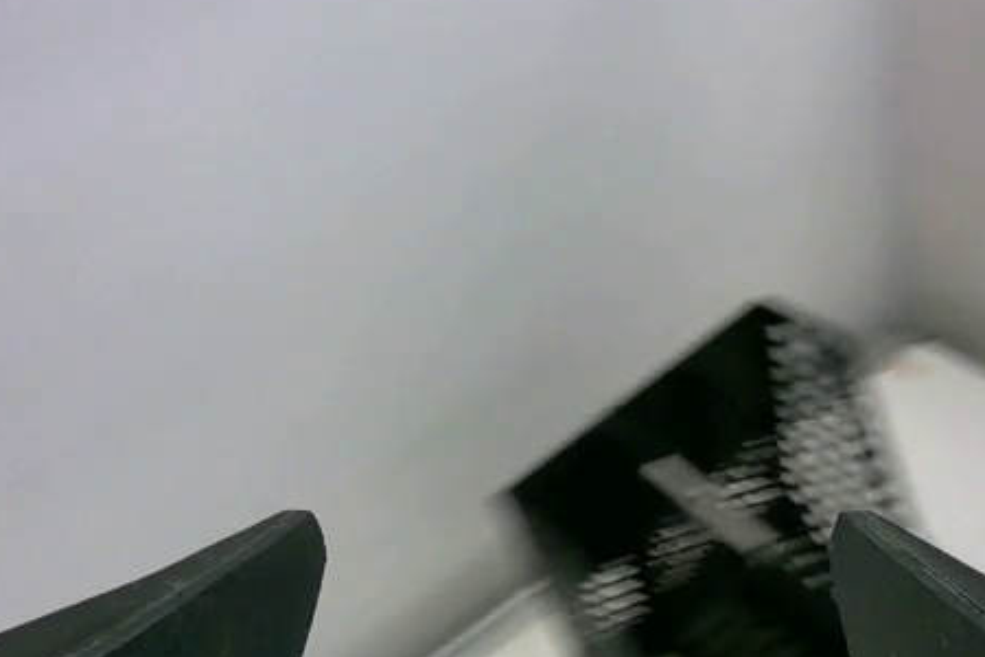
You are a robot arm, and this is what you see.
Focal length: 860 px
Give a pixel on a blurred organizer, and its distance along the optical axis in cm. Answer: <734, 557>, 49.3 cm
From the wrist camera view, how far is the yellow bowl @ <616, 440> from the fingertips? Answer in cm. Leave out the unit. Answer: not in this picture
